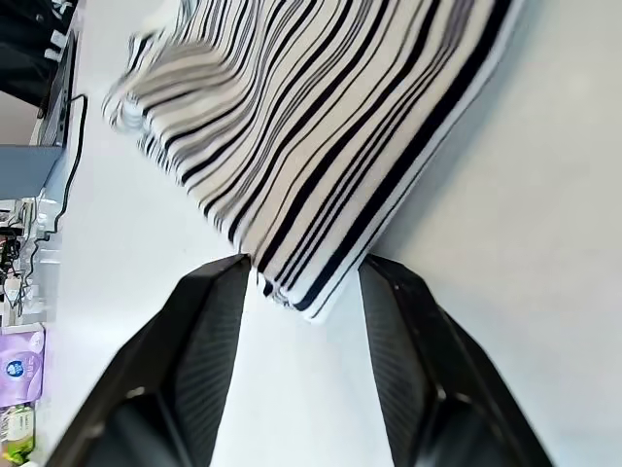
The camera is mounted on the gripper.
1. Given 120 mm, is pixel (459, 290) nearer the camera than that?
Yes
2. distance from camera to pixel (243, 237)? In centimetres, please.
~11.3 cm
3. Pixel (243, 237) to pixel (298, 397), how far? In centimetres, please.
~6.4 cm
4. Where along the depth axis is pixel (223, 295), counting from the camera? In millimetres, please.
~74 mm
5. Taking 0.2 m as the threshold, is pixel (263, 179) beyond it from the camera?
No
